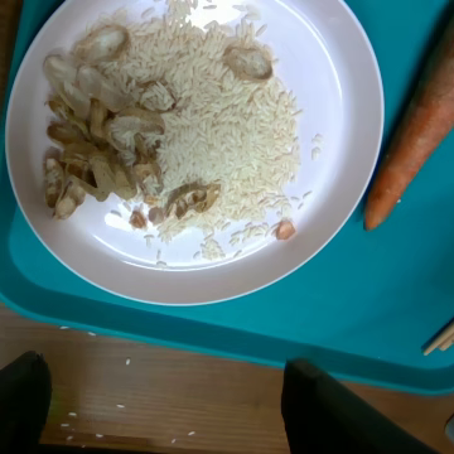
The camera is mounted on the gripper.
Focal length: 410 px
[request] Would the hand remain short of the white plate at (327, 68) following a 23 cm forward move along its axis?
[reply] no
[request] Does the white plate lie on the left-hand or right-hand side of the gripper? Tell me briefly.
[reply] Right for the white plate.
